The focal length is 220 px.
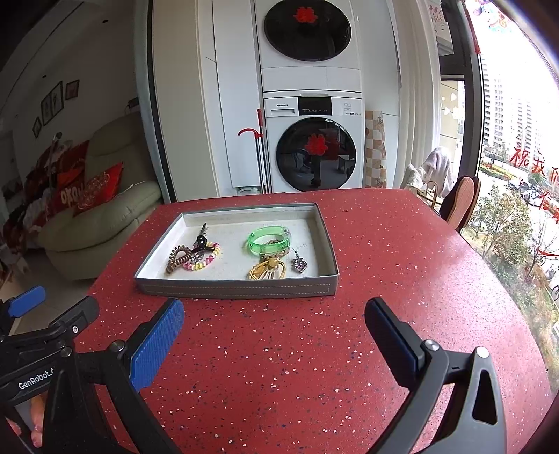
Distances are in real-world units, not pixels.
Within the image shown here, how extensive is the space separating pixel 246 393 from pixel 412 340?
17.3cm

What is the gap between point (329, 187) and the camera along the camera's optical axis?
1339 millimetres

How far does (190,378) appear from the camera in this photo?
18.2 centimetres

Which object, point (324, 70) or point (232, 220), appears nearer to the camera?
point (232, 220)

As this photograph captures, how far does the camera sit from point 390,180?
1.41m

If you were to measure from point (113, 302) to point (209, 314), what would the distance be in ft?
0.62

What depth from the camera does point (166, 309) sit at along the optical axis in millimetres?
94

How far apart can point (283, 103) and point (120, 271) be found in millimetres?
1169

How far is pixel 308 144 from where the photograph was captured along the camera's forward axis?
1196mm

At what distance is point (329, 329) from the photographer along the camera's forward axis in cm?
22.7

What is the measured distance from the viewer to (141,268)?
11.53 inches

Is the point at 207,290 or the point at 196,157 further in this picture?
the point at 196,157

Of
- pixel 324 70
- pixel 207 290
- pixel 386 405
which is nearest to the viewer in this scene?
pixel 386 405

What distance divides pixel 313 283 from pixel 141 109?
4.044 feet

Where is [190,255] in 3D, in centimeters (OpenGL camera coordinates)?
(-13.9, -2.9, -34.1)

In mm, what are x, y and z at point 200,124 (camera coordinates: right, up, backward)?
(-354, 556, -898)

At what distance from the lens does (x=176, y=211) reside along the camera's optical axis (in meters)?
0.55
